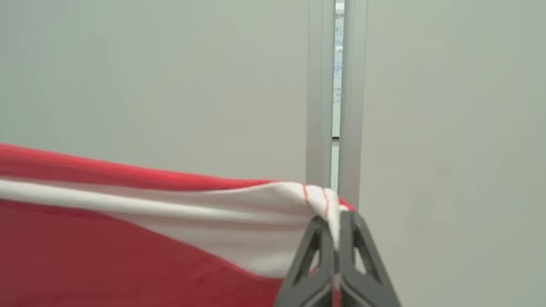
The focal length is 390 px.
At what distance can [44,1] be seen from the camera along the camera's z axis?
514 mm

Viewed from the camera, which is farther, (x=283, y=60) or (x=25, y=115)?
(x=25, y=115)

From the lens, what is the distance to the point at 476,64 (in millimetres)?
435

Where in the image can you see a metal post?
(322, 43)

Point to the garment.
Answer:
(13, 306)

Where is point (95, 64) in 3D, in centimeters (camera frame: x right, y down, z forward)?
(-21.1, -10.5, 50.8)

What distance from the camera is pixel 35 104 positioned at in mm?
526

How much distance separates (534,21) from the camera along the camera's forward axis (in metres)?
0.413

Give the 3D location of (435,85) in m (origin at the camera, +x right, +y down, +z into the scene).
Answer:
(0.192, -0.081, 0.453)

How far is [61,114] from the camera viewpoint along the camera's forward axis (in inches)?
20.50

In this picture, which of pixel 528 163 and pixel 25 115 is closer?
pixel 528 163

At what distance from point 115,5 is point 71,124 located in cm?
15.5

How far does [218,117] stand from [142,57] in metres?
0.113

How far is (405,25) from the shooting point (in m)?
0.458

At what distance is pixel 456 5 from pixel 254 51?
0.780 feet

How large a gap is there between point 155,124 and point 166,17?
0.126 meters

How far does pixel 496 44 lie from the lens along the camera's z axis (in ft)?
1.399

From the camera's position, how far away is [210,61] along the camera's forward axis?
19.04 inches
